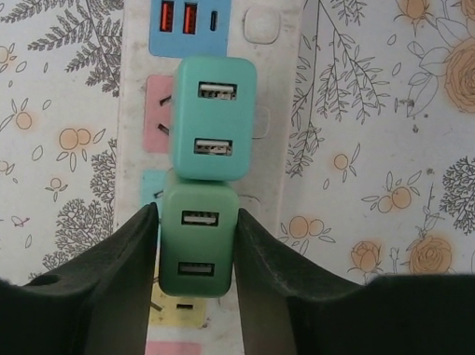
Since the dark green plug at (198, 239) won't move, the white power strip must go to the left in the image to meet it.
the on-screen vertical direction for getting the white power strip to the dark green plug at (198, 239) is down
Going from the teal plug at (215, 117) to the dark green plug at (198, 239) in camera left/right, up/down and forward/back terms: 0.5 centimeters to the left, 4.0 centimeters down and 0.7 centimeters forward.
